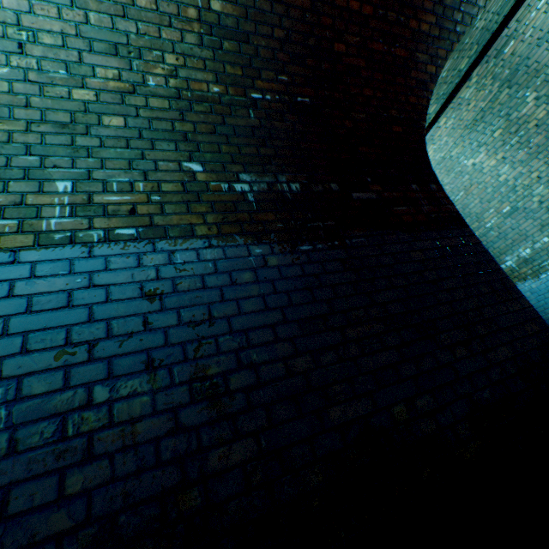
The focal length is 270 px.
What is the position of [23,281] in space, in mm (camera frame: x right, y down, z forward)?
(-1176, 34, 1287)

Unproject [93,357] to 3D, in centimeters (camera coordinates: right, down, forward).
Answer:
(-79, 36, 120)

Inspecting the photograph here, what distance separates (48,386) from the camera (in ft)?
3.62

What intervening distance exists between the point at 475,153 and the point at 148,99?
20.2ft

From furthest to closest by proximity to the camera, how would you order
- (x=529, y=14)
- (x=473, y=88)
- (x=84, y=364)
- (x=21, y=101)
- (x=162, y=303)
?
1. (x=473, y=88)
2. (x=529, y=14)
3. (x=21, y=101)
4. (x=162, y=303)
5. (x=84, y=364)

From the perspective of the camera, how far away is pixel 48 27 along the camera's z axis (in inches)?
71.6

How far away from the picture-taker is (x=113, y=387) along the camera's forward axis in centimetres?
116

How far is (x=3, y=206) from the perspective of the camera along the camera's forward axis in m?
1.45

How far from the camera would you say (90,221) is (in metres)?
1.54

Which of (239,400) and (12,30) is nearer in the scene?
(239,400)

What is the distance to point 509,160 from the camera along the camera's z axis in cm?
541

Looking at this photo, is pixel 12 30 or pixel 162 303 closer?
pixel 162 303

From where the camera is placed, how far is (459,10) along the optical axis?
3.10 m

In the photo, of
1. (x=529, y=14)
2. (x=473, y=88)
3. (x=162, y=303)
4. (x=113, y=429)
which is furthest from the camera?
(x=473, y=88)

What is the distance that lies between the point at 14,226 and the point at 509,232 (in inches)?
315

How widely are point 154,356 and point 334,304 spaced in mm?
1036

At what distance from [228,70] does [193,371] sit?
2.36m

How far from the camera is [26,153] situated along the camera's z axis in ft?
5.33

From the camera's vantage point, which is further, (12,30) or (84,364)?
(12,30)

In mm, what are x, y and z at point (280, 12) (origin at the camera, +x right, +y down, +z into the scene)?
(49, -2293, 2402)

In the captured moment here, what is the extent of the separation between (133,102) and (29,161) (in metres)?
0.80

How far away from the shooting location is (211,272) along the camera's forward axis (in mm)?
1583

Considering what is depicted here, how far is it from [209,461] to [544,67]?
6837mm
